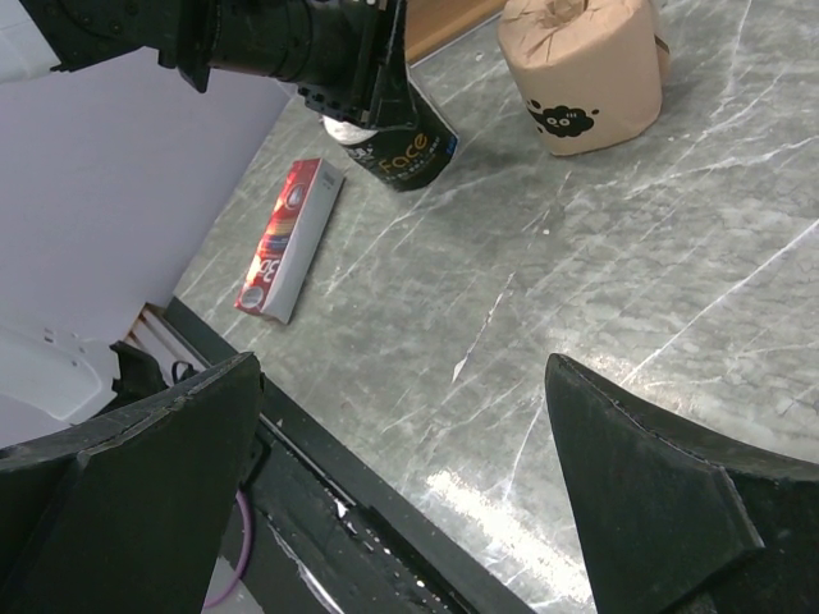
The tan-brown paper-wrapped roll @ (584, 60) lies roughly 12 inches from the fingertips.
